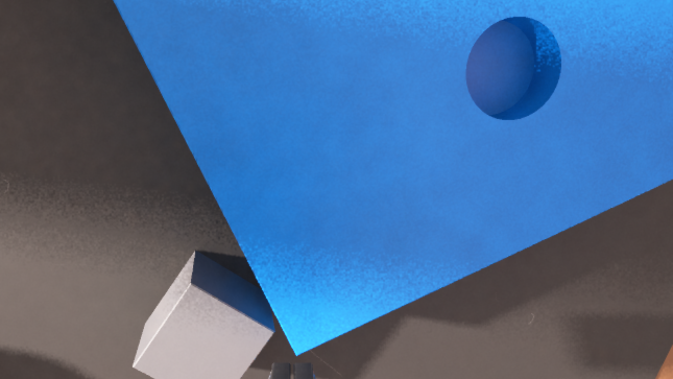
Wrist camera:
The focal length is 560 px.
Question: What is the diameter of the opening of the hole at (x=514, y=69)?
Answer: about 3 cm

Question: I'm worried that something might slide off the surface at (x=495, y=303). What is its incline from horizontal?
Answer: about 0 degrees

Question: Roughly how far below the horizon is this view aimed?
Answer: about 73 degrees

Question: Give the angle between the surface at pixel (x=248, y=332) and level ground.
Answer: about 0 degrees

